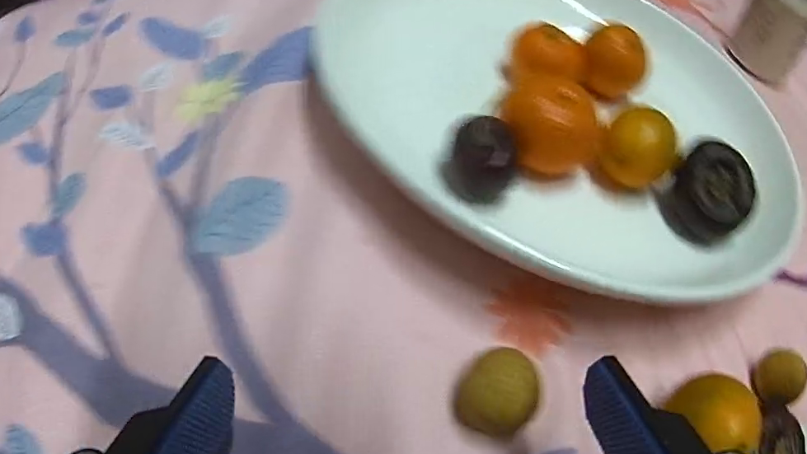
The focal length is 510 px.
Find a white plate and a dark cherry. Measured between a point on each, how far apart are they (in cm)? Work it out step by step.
White plate: pixel (408, 31), depth ≈ 25.3 cm
Dark cherry: pixel (484, 147), depth ≈ 17.5 cm
Difference in the image plane ≈ 7.8 cm
Depth difference = 25.3 - 17.5 = 7.8 cm
Total distance = sqrt(difference in the image plane^2 + depth difference^2) = sqrt(7.8^2 + 7.8^2) = 11.0 cm
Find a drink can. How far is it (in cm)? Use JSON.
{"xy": [776, 23], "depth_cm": 30.0}
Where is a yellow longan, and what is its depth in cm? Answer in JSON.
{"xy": [496, 391], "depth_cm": 13.6}
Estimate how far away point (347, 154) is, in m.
0.204
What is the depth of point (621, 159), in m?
0.195
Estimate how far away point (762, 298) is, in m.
0.196
